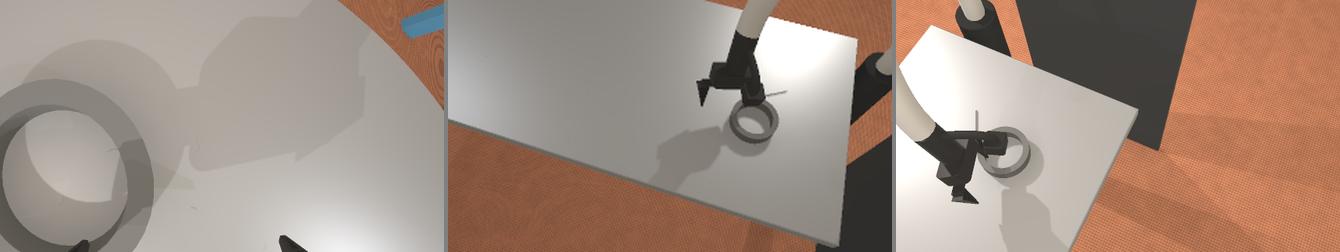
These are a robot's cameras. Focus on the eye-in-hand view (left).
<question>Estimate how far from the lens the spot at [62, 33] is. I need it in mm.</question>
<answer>122 millimetres</answer>
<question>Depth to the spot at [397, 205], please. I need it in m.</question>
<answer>0.20 metres</answer>
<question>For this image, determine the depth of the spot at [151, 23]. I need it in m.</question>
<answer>0.14 metres</answer>
